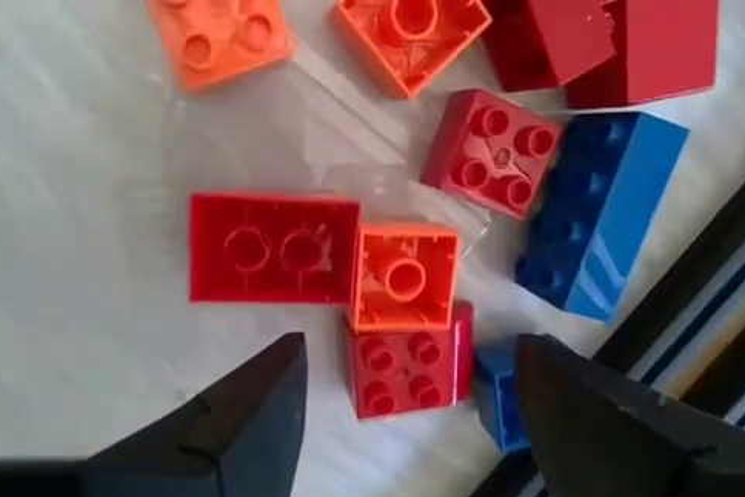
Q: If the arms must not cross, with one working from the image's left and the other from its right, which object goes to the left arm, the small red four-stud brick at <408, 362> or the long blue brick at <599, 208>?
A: the small red four-stud brick
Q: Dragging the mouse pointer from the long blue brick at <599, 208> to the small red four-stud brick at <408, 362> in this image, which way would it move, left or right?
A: left
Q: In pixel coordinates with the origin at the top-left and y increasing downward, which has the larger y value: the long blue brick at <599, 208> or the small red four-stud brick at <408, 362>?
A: the small red four-stud brick
